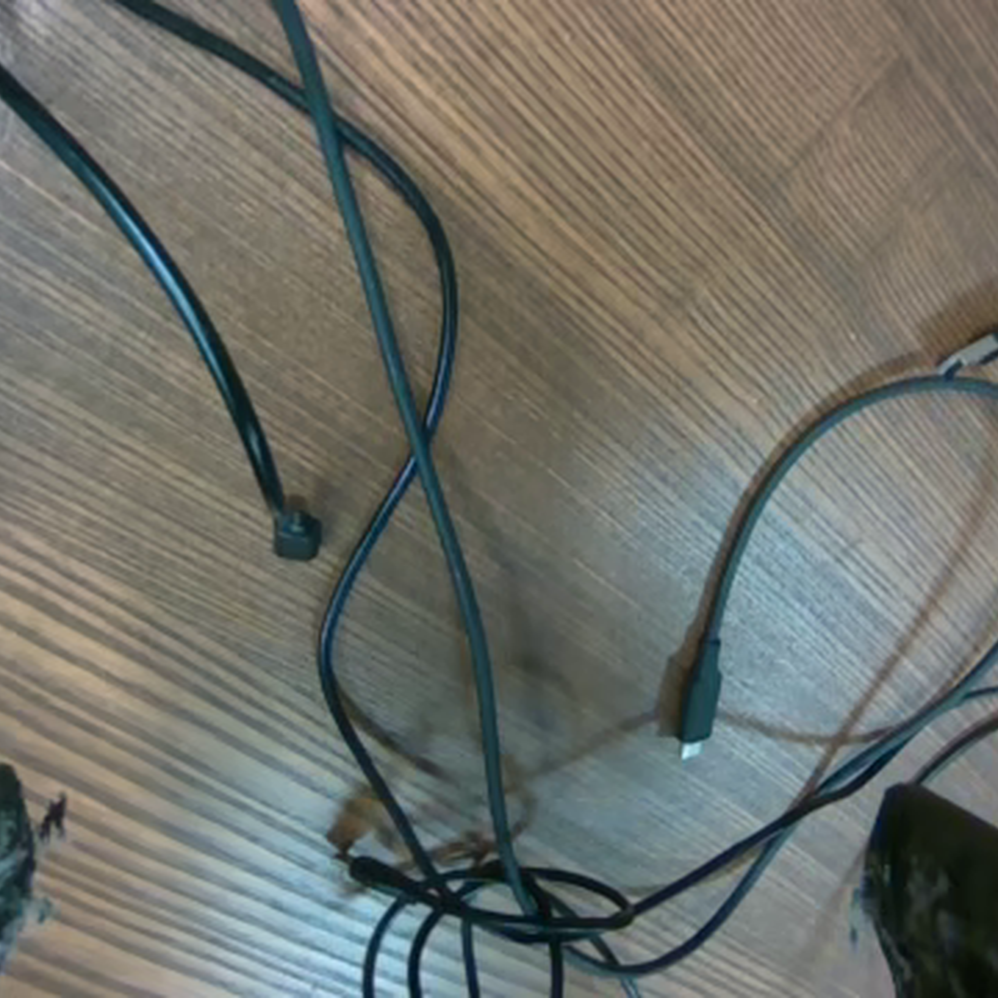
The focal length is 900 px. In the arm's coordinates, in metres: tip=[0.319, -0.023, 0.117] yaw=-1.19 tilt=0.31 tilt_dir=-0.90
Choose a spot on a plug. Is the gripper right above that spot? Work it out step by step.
Plug: pixel (702, 680)
Where the gripper would land: (294, 452)
Gap right in the picture: about 0.117 m
Gap up in the picture: about -0.084 m
Picture right, in the arm's axes = (cos(yaw), sin(yaw)) = (cos(-1.19), sin(-1.19)) = (0.372, -0.928)
Picture up, in the arm's axes = (-sin(yaw), cos(yaw)) = (0.928, 0.372)
Move = gap right * picture right + gap up * picture up = 0.117 * (0.372, -0.928) + (-0.084) * (0.928, 0.372) = (-0.034, -0.140) m
Target = tip + move = (0.319, -0.023) + (-0.034, -0.140) = (0.285, -0.163) m
Distance to move = sqrt((-0.034)^2 + (-0.140)^2) = 0.144 m
Lined up (within 0.02 m)? 0.144 >= 0.02, so no
